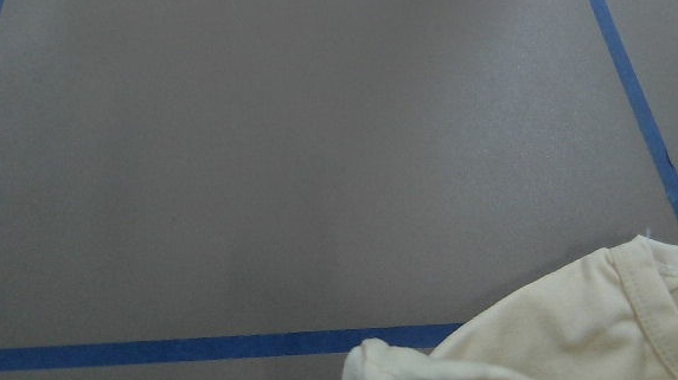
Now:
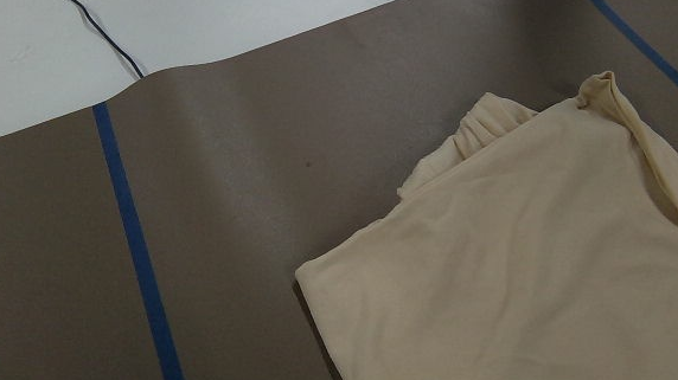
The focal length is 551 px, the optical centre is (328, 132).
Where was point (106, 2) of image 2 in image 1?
out of view
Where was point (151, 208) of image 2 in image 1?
out of view
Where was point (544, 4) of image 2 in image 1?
out of view
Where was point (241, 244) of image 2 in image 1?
out of view
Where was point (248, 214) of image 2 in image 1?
out of view
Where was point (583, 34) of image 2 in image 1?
out of view
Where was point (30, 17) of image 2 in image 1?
out of view
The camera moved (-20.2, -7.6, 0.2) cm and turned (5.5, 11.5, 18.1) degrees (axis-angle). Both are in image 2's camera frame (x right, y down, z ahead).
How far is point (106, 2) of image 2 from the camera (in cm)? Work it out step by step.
In image 1: out of view, so can't triangulate
Depth ≈ 62.7 cm
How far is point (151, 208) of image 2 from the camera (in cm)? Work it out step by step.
In image 1: out of view, so can't triangulate
Depth ≈ 35.9 cm
